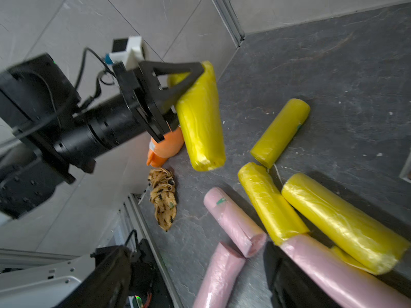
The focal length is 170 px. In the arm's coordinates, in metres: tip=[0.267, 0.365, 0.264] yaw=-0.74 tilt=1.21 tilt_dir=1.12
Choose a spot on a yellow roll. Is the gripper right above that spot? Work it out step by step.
Yellow roll: at (201, 120)
Going straight down, the gripper lands at: (303, 280)
Error right in the image ≈ -0.019 m
Error up in the image ≈ 0.132 m
Image right, in the arm's axes = (cos(yaw), sin(yaw)) = (cos(-0.74), sin(-0.74)) = (0.738, -0.674)
Image up, in the arm's axes = (-sin(yaw), cos(yaw)) = (0.674, 0.738)
Move = error right × image right + error up × image up = -0.019 × (0.738, -0.674) + 0.132 × (0.674, 0.738) = (0.075, 0.110) m
New position = tip + move = (0.267, 0.365) + (0.075, 0.110) = (0.342, 0.475) m
Length of the move = √(0.075² + 0.110²) = 0.133 m
Lined up (within 0.02 m)? 0.133 ≥ 0.02, so no
